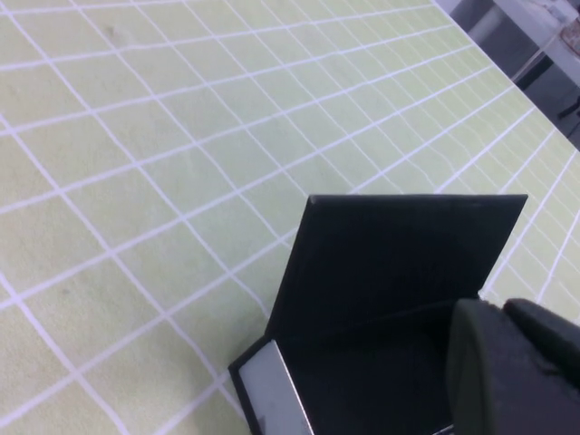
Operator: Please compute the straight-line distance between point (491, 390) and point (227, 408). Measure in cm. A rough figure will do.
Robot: 19
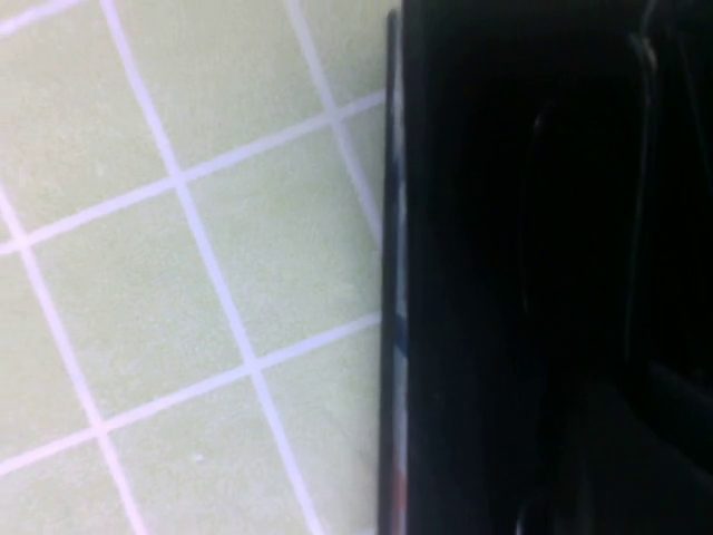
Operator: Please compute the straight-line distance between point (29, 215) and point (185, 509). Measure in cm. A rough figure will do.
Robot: 9
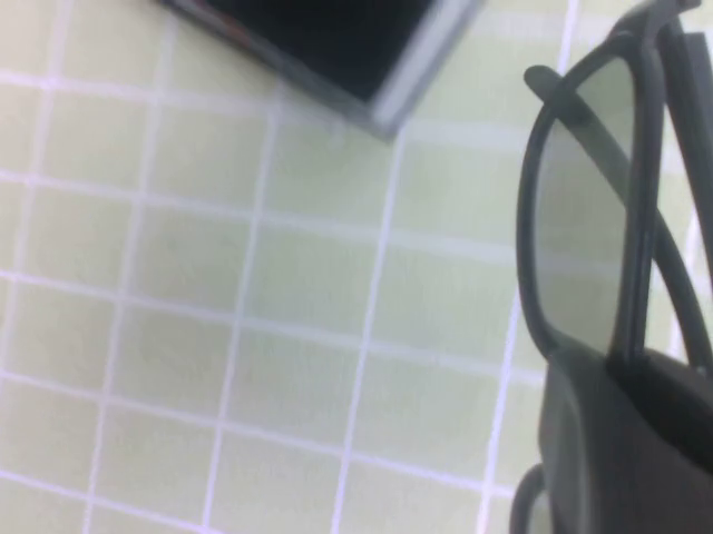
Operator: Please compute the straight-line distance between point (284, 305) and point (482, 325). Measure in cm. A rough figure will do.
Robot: 7
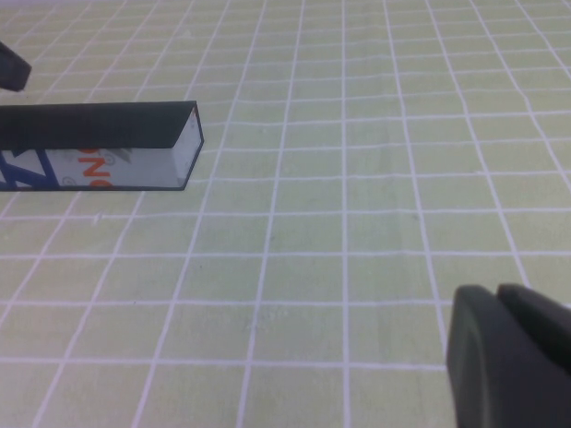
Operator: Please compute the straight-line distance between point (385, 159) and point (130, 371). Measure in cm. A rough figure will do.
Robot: 25
